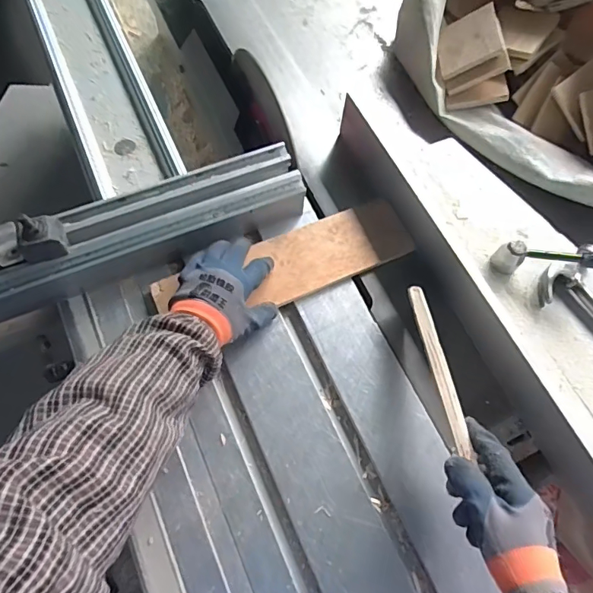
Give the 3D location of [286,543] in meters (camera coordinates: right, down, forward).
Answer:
(-0.010, 0.260, 0.489)

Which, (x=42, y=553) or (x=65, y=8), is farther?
(x=65, y=8)

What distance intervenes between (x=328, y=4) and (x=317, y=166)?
36.1 cm

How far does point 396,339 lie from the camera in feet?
1.951

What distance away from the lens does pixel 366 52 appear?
80.4cm

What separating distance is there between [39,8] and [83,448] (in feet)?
3.359

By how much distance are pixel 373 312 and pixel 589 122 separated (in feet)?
1.392

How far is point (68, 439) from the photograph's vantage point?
30.9 cm

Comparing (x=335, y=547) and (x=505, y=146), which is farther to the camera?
(x=505, y=146)

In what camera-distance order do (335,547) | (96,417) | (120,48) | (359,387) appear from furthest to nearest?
1. (120,48)
2. (359,387)
3. (335,547)
4. (96,417)

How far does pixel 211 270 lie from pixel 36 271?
7.89 inches

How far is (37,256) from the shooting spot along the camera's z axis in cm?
52.2

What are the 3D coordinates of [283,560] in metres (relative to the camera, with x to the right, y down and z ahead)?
(-0.014, 0.270, 0.477)

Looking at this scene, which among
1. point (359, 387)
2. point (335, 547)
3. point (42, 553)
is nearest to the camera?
point (42, 553)

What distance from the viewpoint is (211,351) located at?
45.8cm

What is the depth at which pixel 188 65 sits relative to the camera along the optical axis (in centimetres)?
89.1

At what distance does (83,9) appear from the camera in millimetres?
977

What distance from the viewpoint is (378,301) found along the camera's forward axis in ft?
1.989

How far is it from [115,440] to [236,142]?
0.587m

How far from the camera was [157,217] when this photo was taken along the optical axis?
0.579m

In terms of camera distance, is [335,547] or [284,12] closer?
[335,547]

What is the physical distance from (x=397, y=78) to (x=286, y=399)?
0.566 m

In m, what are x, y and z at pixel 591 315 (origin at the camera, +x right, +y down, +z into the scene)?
(0.347, 0.022, 0.548)
